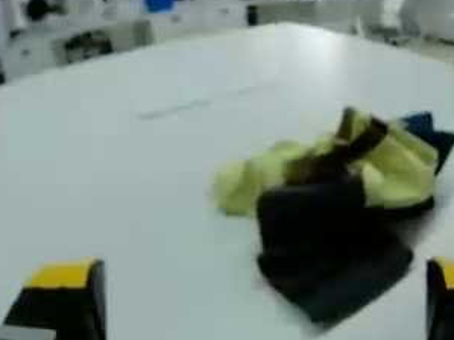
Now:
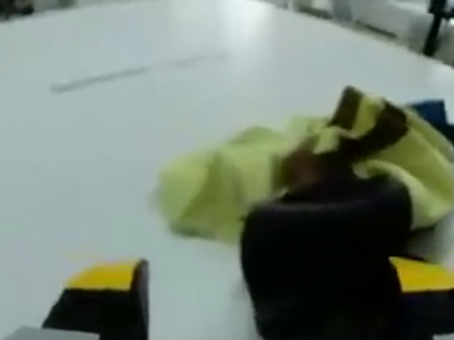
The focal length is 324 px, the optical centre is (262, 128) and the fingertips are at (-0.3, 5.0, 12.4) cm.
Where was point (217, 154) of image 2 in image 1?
[251, 160]
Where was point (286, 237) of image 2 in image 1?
[280, 207]
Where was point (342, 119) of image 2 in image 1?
[343, 132]
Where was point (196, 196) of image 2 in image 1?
[235, 189]
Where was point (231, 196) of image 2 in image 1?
[258, 188]
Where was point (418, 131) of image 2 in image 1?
[394, 137]
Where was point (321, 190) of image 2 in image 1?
[309, 179]
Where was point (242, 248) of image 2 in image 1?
[258, 220]
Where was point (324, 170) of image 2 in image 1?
[317, 167]
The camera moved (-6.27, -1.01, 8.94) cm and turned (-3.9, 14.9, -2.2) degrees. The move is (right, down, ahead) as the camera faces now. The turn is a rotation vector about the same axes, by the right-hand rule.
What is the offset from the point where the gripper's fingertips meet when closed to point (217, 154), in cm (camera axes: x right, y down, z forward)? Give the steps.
Match in image 1: (251, 160)
Lens distortion: small
Without the rotation = (251, 160) rotated by (3.9, -14.9, 2.2) degrees = (163, 137)
Disparity in x = 163 - 217 = -54 px
Pixels from centre = 163 - 262 = -99 px
Depth = (focal length × move right - pixels from centre × move ahead) / disparity = (324 × (-6.27) - (-99) × 8.94) / (-54) = (-2031.48 - (-885.06)) / (-54) = -1146.42 / (-54) = 21.2 cm
Right of the camera = (x - centre x) × depth / focal length = (217 - 262) × 21.2 / 324 = -2.9 cm
Down from the camera = (y - centre y) × depth / focal length = (154 - 128) × 21.2 / 324 = 1.7 cm
From the fingertips = (right, down, depth) - fingertips = (-2.9, 1.7, 21.2) - (-0.3, 5.0, 12.4) = (-2.6, -3.3, 8.8) cm
Would the fingertips close on that exact spot? no
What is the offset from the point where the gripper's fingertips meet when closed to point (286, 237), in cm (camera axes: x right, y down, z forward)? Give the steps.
Match in image 1: (280, 207)
Lens distortion: small
Without the rotation = (280, 207) rotated by (3.9, -14.9, 2.2) degrees = (192, 184)
Disparity in x = 192 - 286 = -94 px
Pixels from centre = 192 - 262 = -70 px
Depth = (focal length × move right - pixels from centre × move ahead) / disparity = (324 × (-6.27) - (-70) × 8.94) / (-94) = (-2031.48 - (-625.8)) / (-94) = -1405.68 / (-94) = 15.0 cm
Right of the camera ≈ 1.1 cm
Down from the camera ≈ 5.2 cm
From the fingertips = (right, down, depth) - fingertips = (1.1, 5.2, 15.0) - (-0.3, 5.0, 12.4) = (1.4, 0.2, 2.6) cm
Would the fingertips close on that exact spot? no
